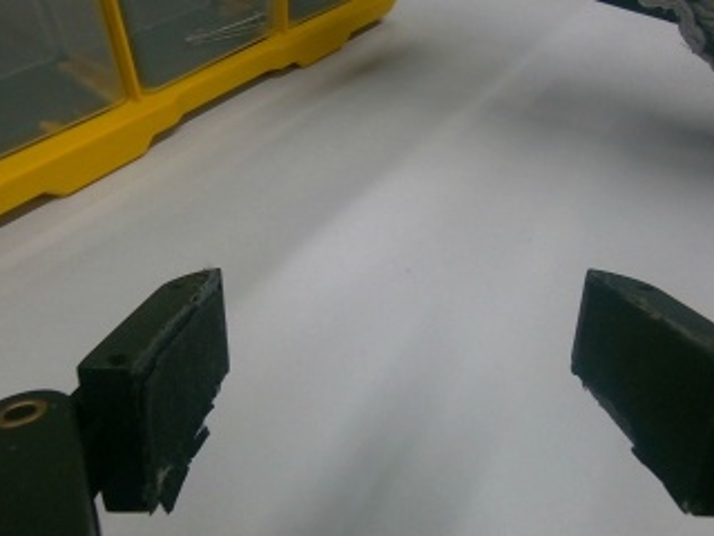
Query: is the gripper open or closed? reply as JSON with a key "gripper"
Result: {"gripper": "open"}
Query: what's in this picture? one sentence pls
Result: Two dark, worn gripper fingers over a plain white surface, with part of a yellow-framed case with clear panels at the top left and a bit of something dark and grey at the top right corner.
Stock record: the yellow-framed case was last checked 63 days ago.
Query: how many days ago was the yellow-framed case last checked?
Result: It was last checked 63 days ago.
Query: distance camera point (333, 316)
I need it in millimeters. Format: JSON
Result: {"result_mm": 214}
